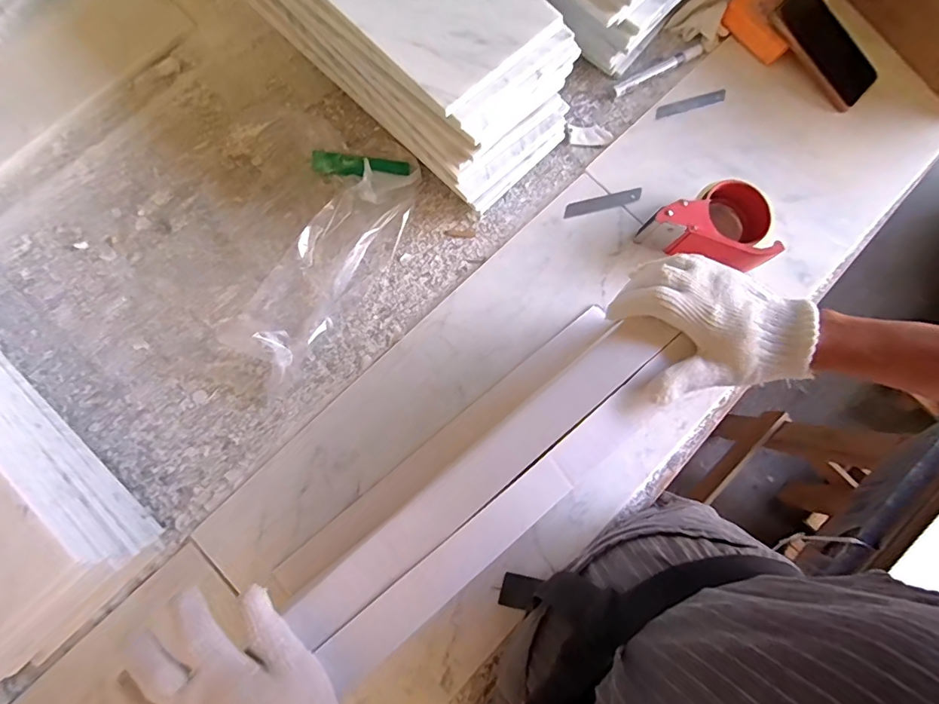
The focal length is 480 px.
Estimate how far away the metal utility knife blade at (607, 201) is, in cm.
57.8
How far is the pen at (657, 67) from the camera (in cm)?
62.2
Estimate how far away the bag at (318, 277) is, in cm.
54.0
